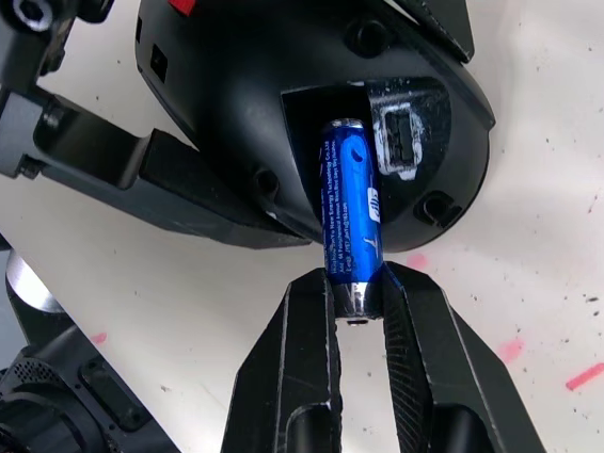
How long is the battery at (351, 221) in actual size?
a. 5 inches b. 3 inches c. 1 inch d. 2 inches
d
